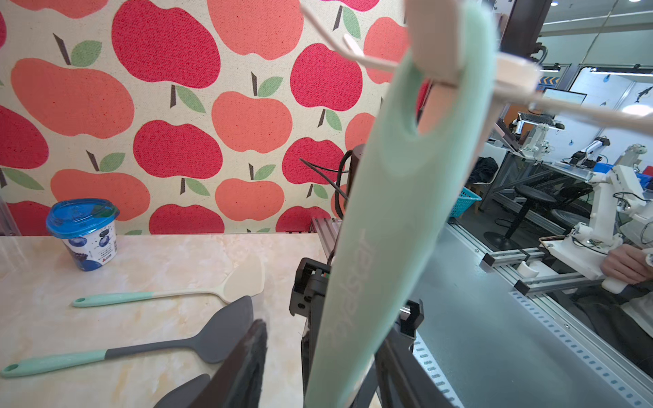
In this picture, how far from the camera is the spatula at pixel (223, 332)? Answer in inches. Digits only.

14.5

What horizontal-and-vertical displacement aligns the gripper with the spatula at pixel (223, 332)? Answer in inches.

6.3 left and 10.1 down

